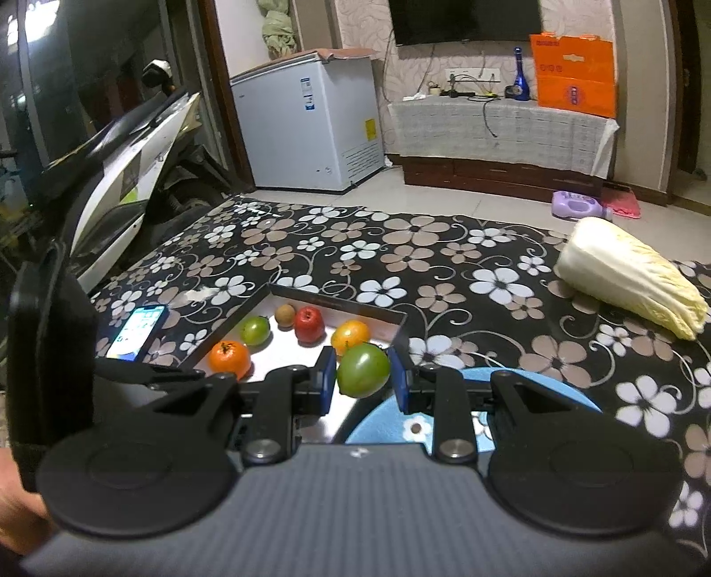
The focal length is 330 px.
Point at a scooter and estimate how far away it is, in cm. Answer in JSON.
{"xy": [141, 179], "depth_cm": 96.0}
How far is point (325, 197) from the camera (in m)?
1.96
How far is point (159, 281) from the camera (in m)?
0.51
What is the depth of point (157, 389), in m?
0.15
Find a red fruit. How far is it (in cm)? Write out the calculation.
Position in the image: (309, 329)
Endpoints: (302, 307), (314, 342)
Span in the image = √((314 − 302)² + (342 − 307)²) = 37 px
Actual span ≈ 3.7 cm
Depth = focal length × actual span / span in the image = 330 × 3.7 / 37 = 33.0 cm
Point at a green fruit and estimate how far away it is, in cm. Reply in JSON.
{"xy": [255, 331], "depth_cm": 33.0}
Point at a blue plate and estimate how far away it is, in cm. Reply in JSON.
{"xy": [386, 425], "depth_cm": 22.2}
